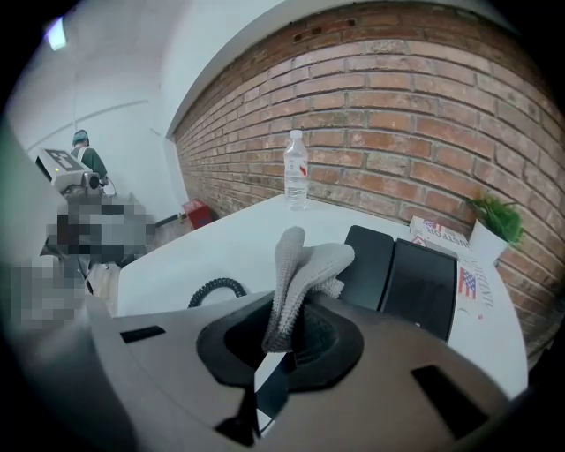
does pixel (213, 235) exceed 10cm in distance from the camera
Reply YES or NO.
YES
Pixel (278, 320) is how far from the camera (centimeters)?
approx. 7.8cm
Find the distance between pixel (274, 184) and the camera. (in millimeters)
approx. 597mm
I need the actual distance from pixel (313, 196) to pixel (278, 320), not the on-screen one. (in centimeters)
approx. 45.9cm
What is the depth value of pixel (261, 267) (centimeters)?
approx. 22.1cm
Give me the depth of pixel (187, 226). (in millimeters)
approx. 1846mm
